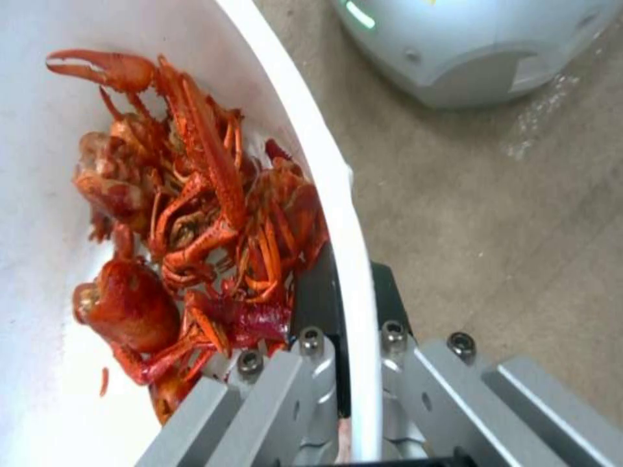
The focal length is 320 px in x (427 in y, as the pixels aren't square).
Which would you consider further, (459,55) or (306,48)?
(306,48)

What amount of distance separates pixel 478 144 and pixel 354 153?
9.76 inches

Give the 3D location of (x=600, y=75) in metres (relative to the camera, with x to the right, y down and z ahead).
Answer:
(0.504, -0.206, 0.549)

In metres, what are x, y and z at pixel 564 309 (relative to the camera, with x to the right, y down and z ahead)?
(0.449, 0.102, 0.557)

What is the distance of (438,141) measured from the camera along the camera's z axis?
2.106 ft

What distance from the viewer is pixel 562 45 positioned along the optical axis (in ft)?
1.49

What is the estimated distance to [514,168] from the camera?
592mm

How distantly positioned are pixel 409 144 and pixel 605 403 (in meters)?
0.48

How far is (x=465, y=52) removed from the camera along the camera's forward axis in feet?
1.53

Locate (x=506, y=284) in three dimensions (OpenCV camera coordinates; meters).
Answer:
(0.363, 0.072, 0.588)

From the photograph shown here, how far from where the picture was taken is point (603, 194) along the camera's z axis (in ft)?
1.79

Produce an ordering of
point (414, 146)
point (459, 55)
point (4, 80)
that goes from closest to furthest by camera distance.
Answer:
point (4, 80) → point (459, 55) → point (414, 146)

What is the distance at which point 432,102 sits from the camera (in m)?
0.59

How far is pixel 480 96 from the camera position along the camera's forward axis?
55.2 centimetres

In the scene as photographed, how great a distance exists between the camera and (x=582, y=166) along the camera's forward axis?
0.56m

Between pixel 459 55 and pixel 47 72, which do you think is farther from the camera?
pixel 459 55

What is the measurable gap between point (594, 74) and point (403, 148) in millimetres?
331

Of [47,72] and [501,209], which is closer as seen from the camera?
[47,72]

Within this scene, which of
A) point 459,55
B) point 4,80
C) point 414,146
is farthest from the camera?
point 414,146

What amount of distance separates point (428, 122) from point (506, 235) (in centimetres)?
22.1

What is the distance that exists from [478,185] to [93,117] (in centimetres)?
62.1

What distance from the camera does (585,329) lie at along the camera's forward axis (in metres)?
0.55

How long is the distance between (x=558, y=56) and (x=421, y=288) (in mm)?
361
